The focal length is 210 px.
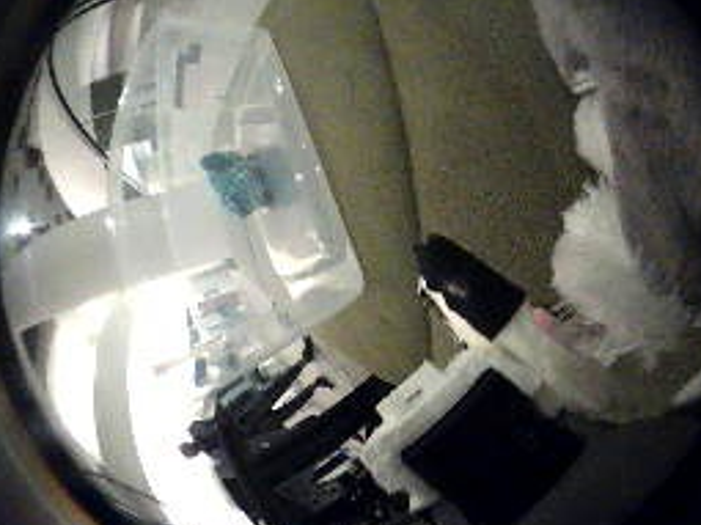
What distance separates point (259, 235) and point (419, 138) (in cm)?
13.5

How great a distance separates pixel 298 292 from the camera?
161 mm

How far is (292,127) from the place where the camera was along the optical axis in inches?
7.19

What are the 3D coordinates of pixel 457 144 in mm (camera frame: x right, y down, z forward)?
(66, -73, 105)

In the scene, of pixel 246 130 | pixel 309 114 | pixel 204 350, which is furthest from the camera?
pixel 309 114

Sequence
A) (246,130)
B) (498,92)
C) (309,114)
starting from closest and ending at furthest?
1. (498,92)
2. (246,130)
3. (309,114)

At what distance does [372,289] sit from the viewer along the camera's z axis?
221 millimetres

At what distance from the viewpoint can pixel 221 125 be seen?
13.4 centimetres

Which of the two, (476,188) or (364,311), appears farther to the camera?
(364,311)

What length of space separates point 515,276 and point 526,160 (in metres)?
0.071

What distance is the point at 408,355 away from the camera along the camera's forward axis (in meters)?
0.217

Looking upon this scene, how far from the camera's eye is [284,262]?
0.157 m

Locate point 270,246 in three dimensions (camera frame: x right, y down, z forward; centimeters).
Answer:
(-6.0, -1.1, 15.2)

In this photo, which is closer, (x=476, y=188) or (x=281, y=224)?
(x=476, y=188)

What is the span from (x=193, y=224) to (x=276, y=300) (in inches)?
3.00

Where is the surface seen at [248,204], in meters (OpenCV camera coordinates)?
(-0.077, -0.041, 0.144)

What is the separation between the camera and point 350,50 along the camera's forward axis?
0.428ft

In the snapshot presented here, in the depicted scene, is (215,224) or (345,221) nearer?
(215,224)

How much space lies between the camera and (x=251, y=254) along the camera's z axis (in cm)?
14.1

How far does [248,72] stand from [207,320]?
0.242 meters

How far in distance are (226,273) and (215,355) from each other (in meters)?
0.052

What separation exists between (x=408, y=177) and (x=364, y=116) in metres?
0.068

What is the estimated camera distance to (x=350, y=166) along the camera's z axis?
18.2 centimetres
